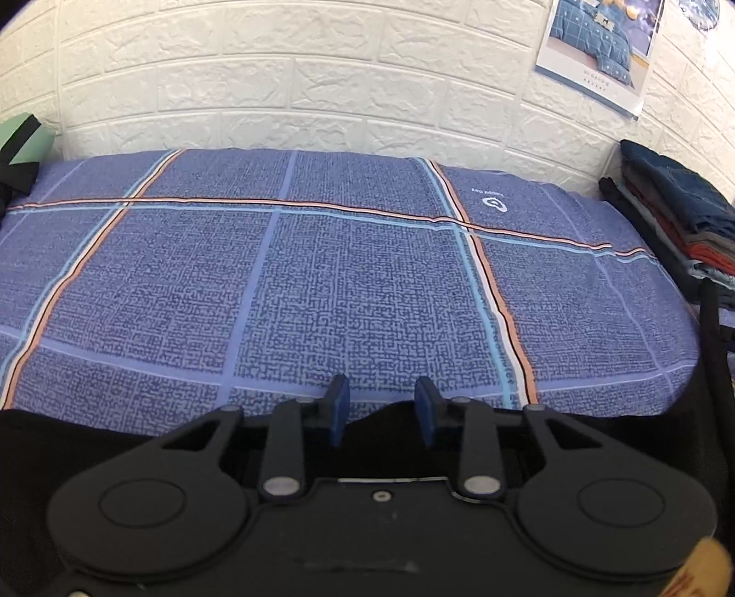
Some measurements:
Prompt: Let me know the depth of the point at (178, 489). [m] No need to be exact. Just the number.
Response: 0.05

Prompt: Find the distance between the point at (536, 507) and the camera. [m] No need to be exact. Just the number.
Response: 0.05

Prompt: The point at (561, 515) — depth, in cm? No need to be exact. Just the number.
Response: 5

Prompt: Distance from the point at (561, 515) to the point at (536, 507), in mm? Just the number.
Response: 5

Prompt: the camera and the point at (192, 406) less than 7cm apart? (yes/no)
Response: No

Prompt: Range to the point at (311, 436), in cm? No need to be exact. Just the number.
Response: 9

